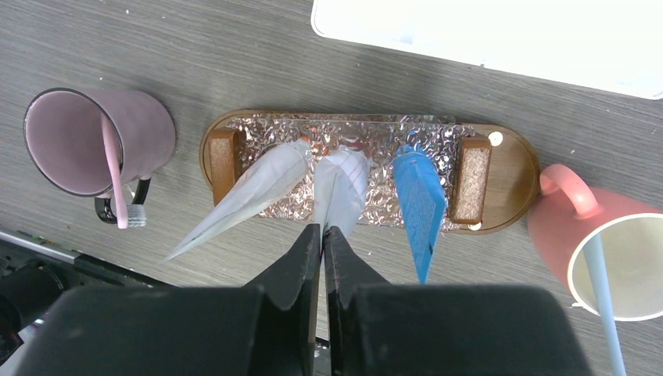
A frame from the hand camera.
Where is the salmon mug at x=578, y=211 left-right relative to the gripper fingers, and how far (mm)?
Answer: right by 177 millimeters
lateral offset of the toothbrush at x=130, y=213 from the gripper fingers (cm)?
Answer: left by 13.1 centimeters
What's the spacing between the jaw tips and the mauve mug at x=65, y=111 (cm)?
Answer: around 27.3 centimeters
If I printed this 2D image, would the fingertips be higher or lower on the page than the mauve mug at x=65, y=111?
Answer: lower
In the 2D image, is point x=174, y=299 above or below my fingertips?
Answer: below
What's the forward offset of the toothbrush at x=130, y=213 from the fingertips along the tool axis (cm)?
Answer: around 5.4 centimeters
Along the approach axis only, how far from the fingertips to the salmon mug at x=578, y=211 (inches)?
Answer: around 2.2 inches
